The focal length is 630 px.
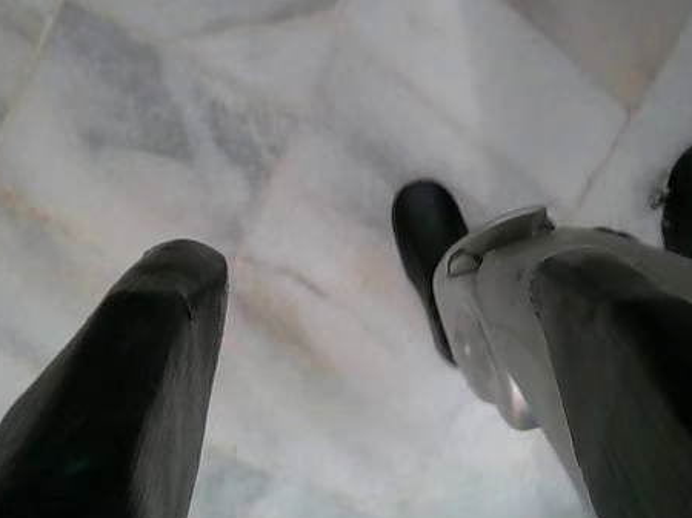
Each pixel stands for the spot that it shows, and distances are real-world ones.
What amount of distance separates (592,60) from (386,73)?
0.667 feet

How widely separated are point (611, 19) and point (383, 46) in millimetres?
224

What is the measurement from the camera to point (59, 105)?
0.63 m

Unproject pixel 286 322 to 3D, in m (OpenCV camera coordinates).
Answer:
(-0.061, 0.064, 0.651)

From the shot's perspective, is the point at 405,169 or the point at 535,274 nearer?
the point at 535,274

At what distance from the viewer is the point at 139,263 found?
0.294 ft

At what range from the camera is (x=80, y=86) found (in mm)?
623

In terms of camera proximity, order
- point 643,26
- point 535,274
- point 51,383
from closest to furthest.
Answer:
point 51,383 < point 535,274 < point 643,26

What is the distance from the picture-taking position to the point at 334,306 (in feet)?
2.13

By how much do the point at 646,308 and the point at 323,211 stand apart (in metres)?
0.56

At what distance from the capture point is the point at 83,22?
61.4 centimetres

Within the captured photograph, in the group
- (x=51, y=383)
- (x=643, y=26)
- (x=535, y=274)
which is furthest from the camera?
(x=643, y=26)

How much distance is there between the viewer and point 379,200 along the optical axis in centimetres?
63.2

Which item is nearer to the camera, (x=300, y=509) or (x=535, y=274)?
(x=535, y=274)

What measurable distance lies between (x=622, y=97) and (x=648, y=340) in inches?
24.32

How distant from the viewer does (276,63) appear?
2.019 ft

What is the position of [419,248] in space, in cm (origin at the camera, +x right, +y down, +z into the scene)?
(7.1, -1.1, 61.4)

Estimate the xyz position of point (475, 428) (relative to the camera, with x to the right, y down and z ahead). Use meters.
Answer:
(0.136, 0.176, 0.666)

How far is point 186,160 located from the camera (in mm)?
630

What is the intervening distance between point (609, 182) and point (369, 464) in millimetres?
382

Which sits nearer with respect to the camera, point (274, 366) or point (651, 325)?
point (651, 325)

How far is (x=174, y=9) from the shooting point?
611 mm

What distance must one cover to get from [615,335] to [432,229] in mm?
535
